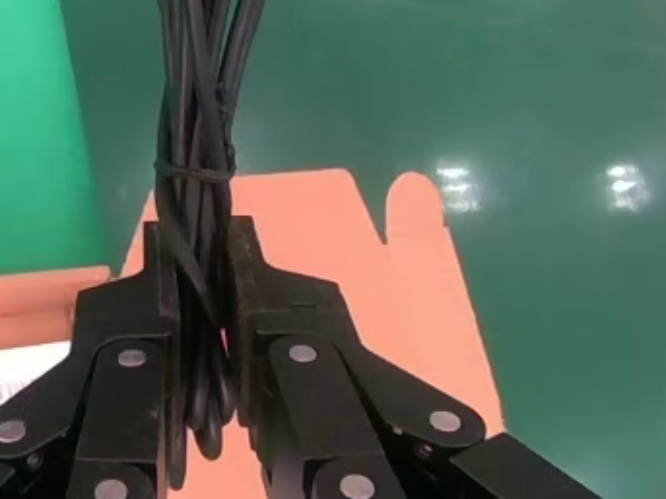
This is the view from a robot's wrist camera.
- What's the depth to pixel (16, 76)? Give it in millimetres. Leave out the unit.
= 469
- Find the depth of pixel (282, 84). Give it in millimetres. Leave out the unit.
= 597
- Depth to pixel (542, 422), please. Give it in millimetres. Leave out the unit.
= 609
